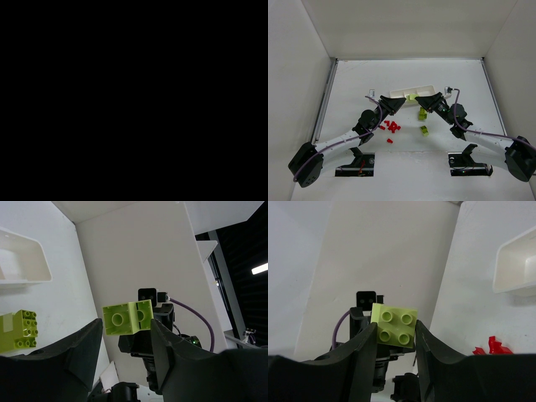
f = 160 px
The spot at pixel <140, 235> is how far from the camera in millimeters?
The estimated depth of the spot at pixel <140, 235> from the camera is 801 mm.

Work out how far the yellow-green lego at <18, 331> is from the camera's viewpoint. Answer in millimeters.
Looking through the camera, the yellow-green lego at <18, 331> is about 270 mm away.

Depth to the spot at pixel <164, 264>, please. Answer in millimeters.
The z-distance from the camera to the spot at pixel <164, 264> is 785 mm.

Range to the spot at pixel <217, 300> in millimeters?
The camera depth at the spot at pixel <217, 300> is 2051 mm.

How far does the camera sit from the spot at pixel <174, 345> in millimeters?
The camera is separated from the spot at pixel <174, 345> by 86 mm.

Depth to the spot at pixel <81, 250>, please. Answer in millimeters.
From the lens, the spot at pixel <81, 250> is about 829 mm away.

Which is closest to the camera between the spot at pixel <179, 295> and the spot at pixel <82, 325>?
Of the spot at pixel <82, 325> and the spot at pixel <179, 295>, the one nearer the lens is the spot at pixel <82, 325>.

